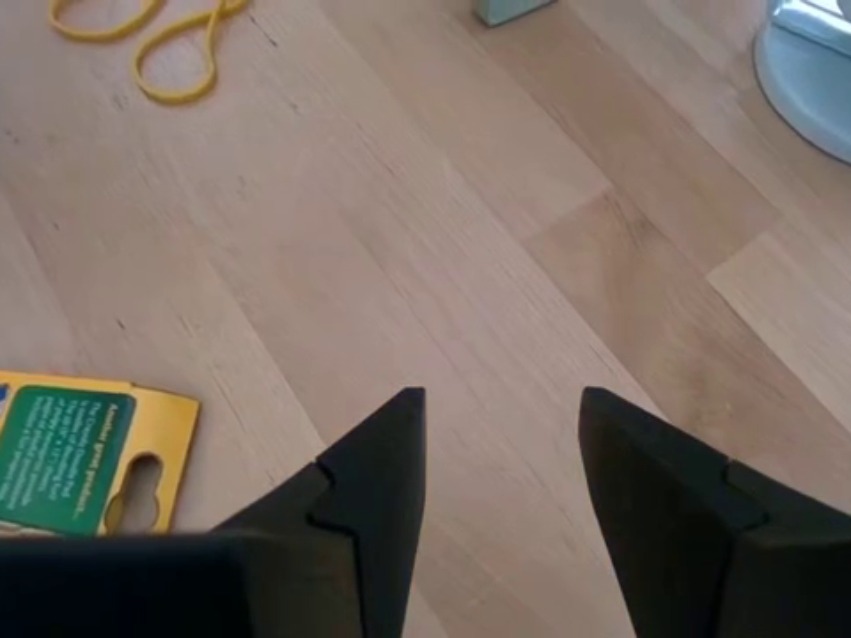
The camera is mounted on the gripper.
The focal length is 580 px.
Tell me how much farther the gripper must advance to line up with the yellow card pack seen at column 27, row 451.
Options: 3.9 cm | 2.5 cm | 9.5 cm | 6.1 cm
3.9 cm

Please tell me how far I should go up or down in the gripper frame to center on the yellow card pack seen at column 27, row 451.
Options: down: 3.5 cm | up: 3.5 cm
down: 3.5 cm

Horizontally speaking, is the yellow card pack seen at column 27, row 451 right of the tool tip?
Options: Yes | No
No

